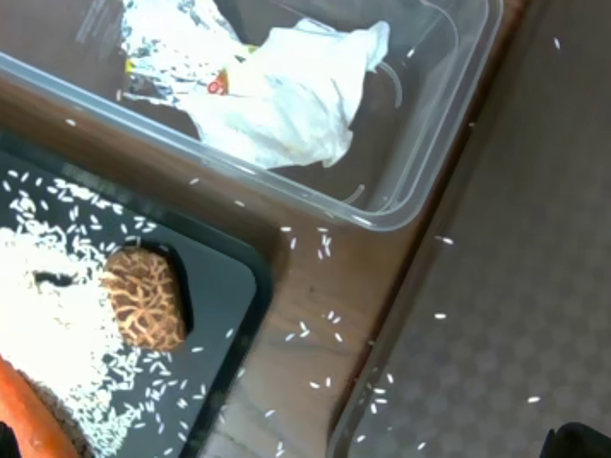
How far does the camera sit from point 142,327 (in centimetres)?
30.9

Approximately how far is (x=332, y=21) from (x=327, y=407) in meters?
0.237

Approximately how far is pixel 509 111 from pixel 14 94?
308 mm

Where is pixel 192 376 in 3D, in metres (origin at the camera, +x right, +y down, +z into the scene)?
(-0.068, 0.089, 0.329)

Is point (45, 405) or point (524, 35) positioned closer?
point (45, 405)

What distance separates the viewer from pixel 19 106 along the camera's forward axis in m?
0.340

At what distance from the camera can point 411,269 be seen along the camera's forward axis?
0.343 metres

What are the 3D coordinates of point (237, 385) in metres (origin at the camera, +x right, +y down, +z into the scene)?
(-0.042, 0.095, 0.332)

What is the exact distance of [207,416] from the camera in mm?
327

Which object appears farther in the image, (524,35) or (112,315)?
(524,35)

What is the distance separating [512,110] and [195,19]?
200 mm

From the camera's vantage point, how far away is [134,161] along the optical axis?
34.1 cm

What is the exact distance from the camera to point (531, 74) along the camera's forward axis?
360 millimetres

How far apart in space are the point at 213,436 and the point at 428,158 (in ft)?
0.676

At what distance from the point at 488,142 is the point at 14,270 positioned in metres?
0.301

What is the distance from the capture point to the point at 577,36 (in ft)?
1.196

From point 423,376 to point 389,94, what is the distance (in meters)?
0.173

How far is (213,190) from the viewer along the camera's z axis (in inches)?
13.48

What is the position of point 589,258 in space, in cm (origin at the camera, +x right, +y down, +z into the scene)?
(17.7, 1.9, 35.0)

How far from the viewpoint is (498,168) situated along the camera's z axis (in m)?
0.352
